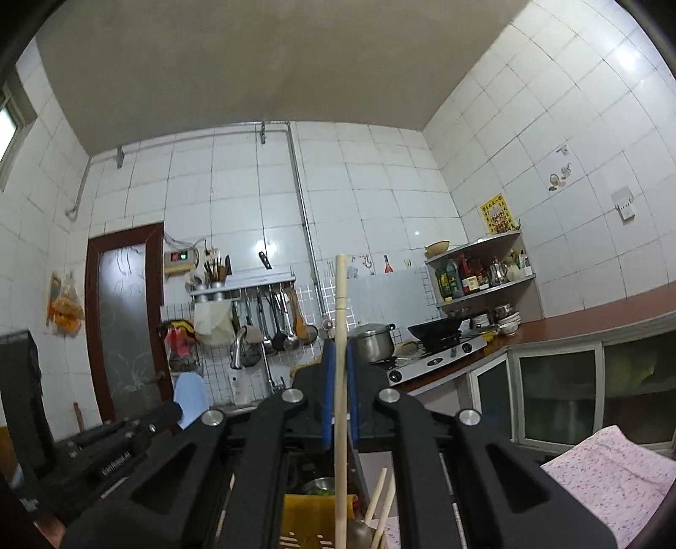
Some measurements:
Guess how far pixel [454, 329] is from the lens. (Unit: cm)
125
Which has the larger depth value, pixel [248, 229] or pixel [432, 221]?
pixel [432, 221]
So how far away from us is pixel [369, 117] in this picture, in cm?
197
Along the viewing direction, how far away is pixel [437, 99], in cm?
182
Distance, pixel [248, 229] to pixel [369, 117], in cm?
147
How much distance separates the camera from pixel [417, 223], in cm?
189
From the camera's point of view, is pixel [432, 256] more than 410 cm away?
Nope.
